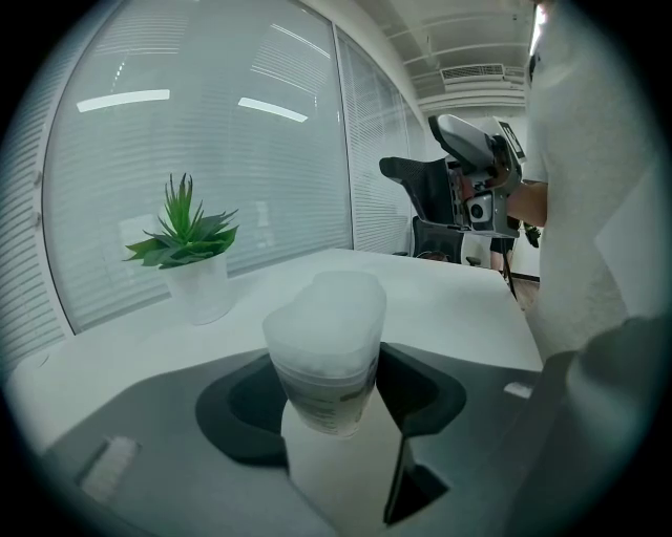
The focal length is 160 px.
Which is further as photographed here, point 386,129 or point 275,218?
point 386,129

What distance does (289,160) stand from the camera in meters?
0.477

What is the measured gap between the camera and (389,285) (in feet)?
0.981

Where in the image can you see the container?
(327, 347)

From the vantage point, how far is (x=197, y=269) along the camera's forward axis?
16.9cm

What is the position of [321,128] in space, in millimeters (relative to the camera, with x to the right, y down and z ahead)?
(-59, -592, 540)

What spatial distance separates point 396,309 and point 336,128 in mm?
810

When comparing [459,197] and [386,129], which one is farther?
[386,129]

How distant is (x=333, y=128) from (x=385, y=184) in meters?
0.563

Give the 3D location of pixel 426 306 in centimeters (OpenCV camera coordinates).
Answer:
(13.7, 5.8, 21.7)

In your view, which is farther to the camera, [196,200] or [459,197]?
[196,200]

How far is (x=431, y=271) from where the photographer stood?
0.356m

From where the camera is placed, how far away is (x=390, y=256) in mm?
509

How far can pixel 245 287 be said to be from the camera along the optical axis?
325 mm

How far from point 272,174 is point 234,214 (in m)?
0.180

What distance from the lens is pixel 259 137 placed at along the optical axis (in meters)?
0.384

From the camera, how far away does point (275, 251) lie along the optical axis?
1.664 ft

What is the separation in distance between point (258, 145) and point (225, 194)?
19.3 centimetres

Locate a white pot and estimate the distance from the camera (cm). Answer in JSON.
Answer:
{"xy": [201, 288], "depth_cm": 17.9}
